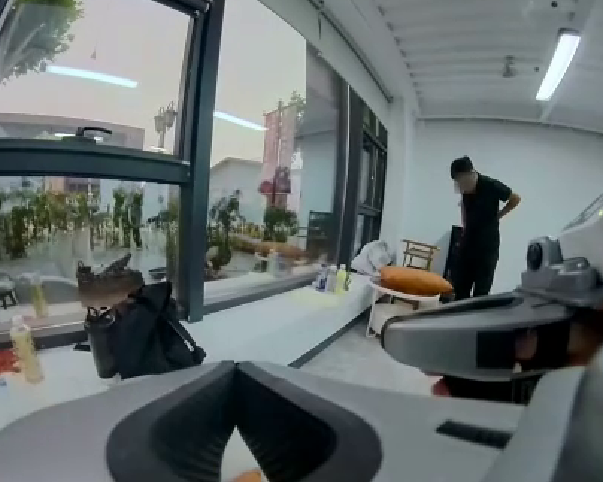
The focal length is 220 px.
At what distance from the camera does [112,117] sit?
562 mm

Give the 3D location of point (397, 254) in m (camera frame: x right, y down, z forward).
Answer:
(1.212, 0.158, 2.882)

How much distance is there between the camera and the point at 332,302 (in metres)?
1.481

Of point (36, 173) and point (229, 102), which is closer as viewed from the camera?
point (36, 173)

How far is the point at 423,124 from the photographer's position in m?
3.427

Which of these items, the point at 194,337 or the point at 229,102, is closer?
the point at 194,337

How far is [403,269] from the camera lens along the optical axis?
73.98 inches

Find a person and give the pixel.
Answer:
(481, 227)

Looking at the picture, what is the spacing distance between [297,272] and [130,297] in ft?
4.220

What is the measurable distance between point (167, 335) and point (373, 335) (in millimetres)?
1766

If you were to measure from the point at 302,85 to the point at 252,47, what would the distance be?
51.1 centimetres

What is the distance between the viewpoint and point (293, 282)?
5.205 ft

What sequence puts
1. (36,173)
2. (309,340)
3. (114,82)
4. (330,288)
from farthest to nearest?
(330,288)
(309,340)
(114,82)
(36,173)

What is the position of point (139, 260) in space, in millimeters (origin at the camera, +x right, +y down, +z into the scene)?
(-653, 75, 760)

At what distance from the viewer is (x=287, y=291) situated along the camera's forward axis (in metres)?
1.532

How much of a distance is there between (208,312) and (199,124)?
0.854 meters

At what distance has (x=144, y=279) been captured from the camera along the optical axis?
2.574 feet

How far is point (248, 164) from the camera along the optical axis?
1.159 meters
